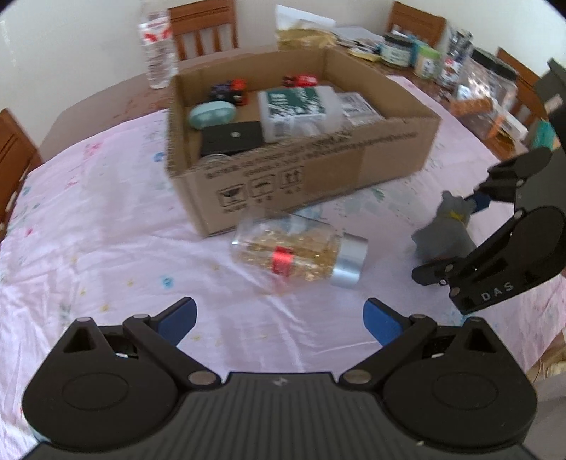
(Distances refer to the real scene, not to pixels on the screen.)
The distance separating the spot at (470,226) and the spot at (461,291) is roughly 0.138 meters.
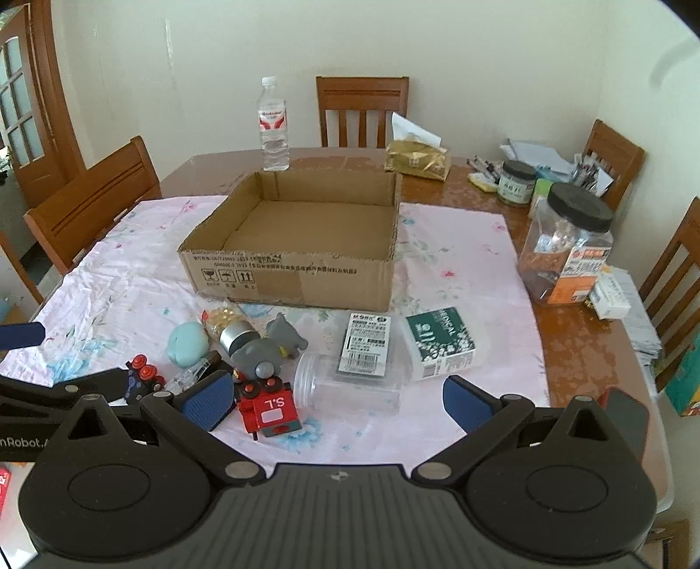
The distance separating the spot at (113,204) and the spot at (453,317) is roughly 0.791 meters.
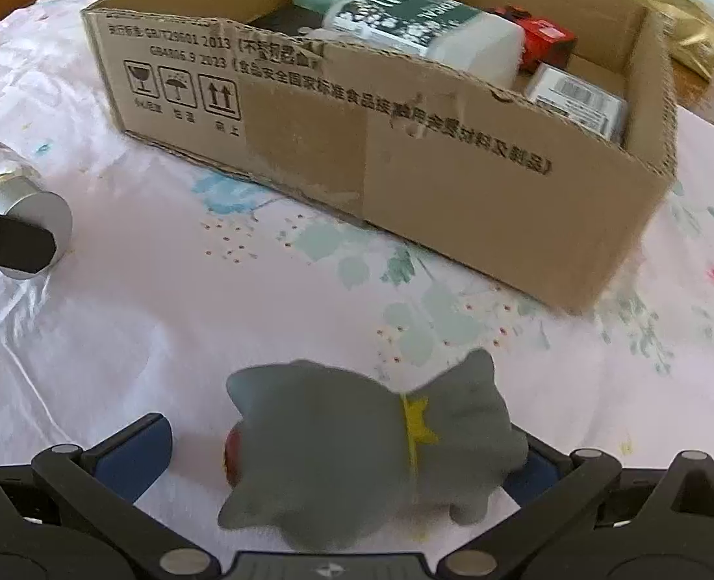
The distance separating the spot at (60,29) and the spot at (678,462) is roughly 0.475 meters.
